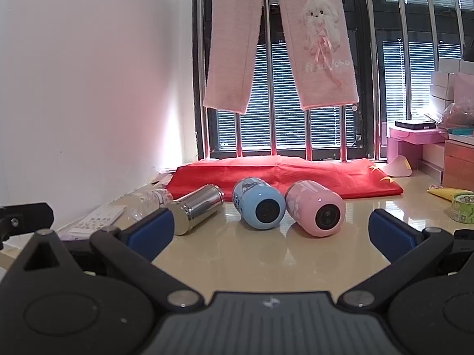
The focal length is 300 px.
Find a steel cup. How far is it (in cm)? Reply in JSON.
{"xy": [195, 209], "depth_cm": 52.8}
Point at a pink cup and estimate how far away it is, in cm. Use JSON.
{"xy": [315, 209], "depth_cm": 48.0}
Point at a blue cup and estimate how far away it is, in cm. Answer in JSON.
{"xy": [259, 203], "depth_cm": 52.5}
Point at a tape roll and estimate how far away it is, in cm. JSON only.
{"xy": [468, 206], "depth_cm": 46.8}
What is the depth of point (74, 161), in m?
0.588
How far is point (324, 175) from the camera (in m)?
0.859
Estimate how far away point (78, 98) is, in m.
0.607
